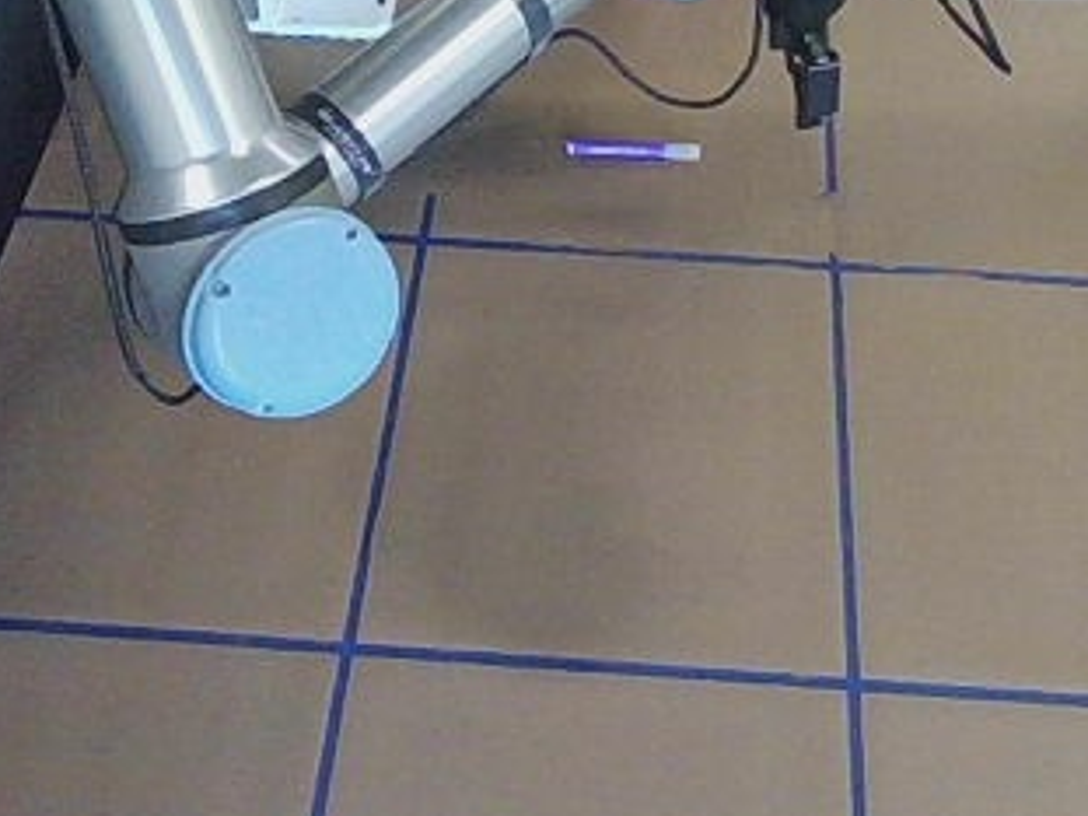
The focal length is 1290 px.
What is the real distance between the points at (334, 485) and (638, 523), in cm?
26.3
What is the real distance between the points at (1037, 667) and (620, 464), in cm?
37.0
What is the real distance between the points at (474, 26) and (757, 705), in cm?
55.5
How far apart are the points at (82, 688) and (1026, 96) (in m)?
1.061
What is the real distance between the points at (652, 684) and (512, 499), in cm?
19.6
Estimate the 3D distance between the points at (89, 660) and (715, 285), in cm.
62.6
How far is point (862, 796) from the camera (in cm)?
95.9
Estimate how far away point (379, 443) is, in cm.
112.7
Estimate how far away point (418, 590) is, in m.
1.051
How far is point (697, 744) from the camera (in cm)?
98.1
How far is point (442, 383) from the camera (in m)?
1.163
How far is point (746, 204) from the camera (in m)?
1.279
